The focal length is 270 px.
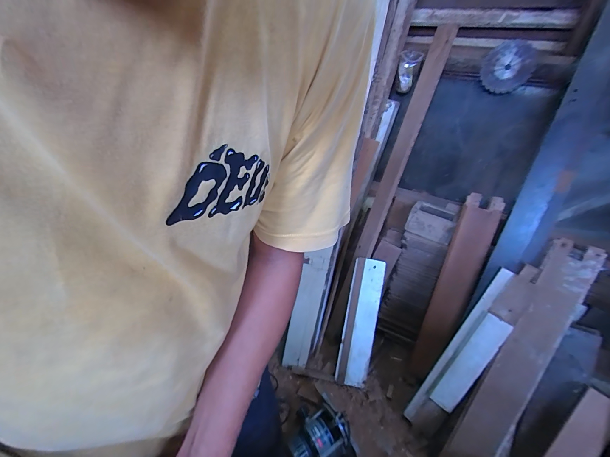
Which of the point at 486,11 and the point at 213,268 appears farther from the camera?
the point at 486,11

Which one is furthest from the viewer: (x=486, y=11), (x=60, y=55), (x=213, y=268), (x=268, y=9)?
(x=486, y=11)

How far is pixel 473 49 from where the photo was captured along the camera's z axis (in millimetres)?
1083

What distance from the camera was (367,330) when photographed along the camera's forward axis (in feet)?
4.080

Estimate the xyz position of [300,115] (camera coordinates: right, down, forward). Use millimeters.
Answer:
(-3, -86, 201)

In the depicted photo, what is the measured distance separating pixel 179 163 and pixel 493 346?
1100 mm

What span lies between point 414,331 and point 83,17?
1517 mm

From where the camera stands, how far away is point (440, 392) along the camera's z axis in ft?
3.245

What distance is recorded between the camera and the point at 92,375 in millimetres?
198

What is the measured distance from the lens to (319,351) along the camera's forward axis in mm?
1367

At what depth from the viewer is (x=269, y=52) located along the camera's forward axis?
0.164 m

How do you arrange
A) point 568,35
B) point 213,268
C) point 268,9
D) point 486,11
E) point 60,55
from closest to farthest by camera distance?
1. point 60,55
2. point 268,9
3. point 213,268
4. point 568,35
5. point 486,11

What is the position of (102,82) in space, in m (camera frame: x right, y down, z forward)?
(-0.096, -0.069, 0.126)

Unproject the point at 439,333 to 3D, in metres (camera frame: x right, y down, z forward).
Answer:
(0.612, 0.477, 1.209)

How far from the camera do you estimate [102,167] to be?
0.137 meters

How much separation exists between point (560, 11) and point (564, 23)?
0.164 feet

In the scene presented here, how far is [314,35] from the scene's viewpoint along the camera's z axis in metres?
0.172

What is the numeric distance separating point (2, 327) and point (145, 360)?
0.094 m

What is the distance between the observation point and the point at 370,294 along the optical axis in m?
1.261

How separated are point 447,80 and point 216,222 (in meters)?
1.352

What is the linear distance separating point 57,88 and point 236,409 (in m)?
0.332

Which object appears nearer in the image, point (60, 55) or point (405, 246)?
point (60, 55)

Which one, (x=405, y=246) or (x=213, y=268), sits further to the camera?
(x=405, y=246)
